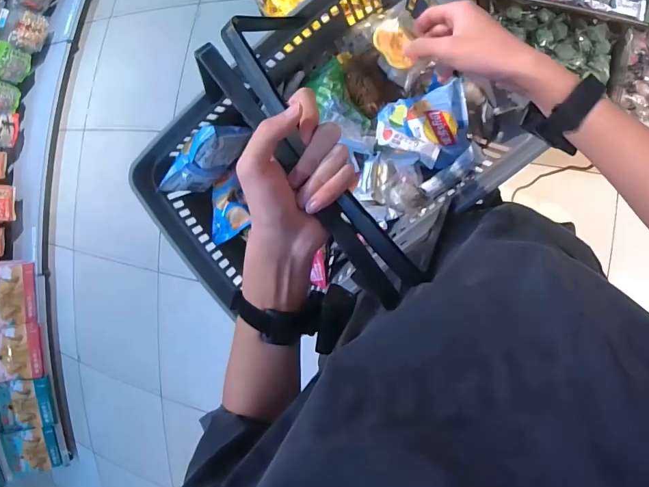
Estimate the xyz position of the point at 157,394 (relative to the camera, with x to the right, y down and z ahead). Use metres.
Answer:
(-0.807, 0.707, 1.795)

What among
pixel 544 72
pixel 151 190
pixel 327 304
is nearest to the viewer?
pixel 544 72

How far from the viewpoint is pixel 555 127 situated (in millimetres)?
351

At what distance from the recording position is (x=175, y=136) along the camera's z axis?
21.17 inches

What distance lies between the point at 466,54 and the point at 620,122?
0.499 ft

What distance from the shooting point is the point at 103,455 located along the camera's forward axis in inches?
75.05

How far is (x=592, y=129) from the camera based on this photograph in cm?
30.3

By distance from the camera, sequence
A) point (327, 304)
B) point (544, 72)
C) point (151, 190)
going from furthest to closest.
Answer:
point (151, 190), point (327, 304), point (544, 72)

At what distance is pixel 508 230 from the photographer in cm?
40.7

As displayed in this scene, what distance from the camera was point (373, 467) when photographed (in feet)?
0.710

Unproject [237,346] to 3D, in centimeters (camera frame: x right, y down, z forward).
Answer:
(-8.6, 10.0, 39.8)

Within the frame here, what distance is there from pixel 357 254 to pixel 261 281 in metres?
0.088

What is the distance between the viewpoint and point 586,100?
0.967 feet

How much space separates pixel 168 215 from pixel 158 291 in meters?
1.302

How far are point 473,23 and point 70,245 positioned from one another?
2.074 m

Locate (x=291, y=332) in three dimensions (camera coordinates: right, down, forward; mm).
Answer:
(-32, 83, 388)

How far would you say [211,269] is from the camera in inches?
21.96

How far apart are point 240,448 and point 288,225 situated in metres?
0.194

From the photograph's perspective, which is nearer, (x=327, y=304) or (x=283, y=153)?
(x=283, y=153)

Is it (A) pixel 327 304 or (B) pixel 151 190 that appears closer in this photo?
(A) pixel 327 304

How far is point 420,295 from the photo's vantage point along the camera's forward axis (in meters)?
0.363

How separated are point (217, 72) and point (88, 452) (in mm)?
2393
